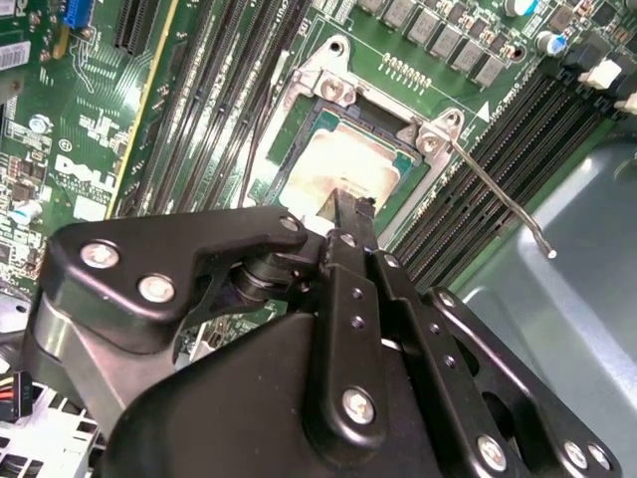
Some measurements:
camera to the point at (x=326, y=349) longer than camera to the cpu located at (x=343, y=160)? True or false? false
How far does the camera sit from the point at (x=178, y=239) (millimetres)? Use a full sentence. Along the camera's viewing axis, the point at (x=178, y=239) is 83 millimetres out.
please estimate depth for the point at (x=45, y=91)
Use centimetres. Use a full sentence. Along the camera's viewing axis, the point at (x=45, y=91) is 15.4 centimetres out.
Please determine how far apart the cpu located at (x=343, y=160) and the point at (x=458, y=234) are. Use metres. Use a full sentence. The direct distance between the cpu located at (x=343, y=160) and the point at (x=458, y=234) works out to 0.071 metres.
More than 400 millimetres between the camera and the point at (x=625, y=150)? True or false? false
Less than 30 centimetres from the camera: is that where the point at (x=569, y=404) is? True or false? true
